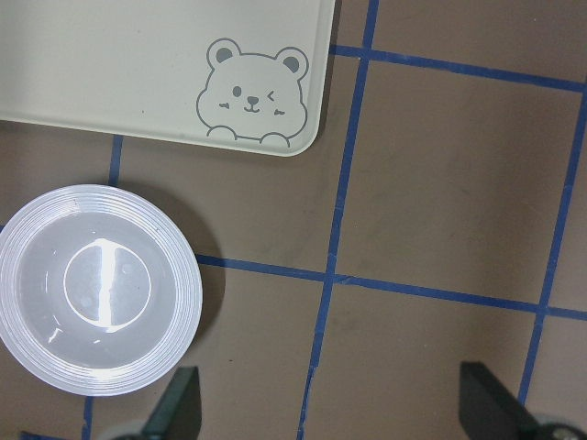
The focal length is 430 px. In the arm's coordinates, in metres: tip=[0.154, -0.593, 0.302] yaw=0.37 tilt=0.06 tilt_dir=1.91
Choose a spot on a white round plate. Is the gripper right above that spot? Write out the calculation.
White round plate: pixel (101, 283)
Going straight down, the gripper lands at: (308, 263)
Offset right in the image ≈ -0.223 m
Offset up in the image ≈ -0.017 m
Image right, in the arm's axes = (cos(yaw), sin(yaw)) = (cos(0.37), sin(0.37)) = (0.932, 0.362)
Image up, in the arm's axes = (-sin(yaw), cos(yaw)) = (-0.362, 0.932)
Move = offset right × image right + offset up × image up = -0.223 × (0.932, 0.362) + (-0.017) × (-0.362, 0.932) = (-0.202, -0.097) m
New position = tip + move = (0.154, -0.593) + (-0.202, -0.097) = (-0.048, -0.690) m
Length of the move = √((-0.202)² + (-0.097)²) = 0.224 m
Lined up (within 0.02 m)? 0.224 ≥ 0.02, so no
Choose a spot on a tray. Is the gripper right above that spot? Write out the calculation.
Tray: pixel (223, 73)
Going straight down, the gripper lands at: (308, 263)
Offset right in the image ≈ -0.084 m
Offset up in the image ≈ 0.200 m
Image right, in the arm's axes = (cos(yaw), sin(yaw)) = (cos(0.37), sin(0.37)) = (0.932, 0.362)
Image up, in the arm's axes = (-sin(yaw), cos(yaw)) = (-0.362, 0.932)
Move = offset right × image right + offset up × image up = -0.084 × (0.932, 0.362) + 0.200 × (-0.362, 0.932) = (-0.151, 0.156) m
New position = tip + move = (0.154, -0.593) + (-0.151, 0.156) = (0.003, -0.437) m
Length of the move = √((-0.151)² + 0.156²) = 0.217 m
Lined up (within 0.02 m)? 0.217 ≥ 0.02, so no
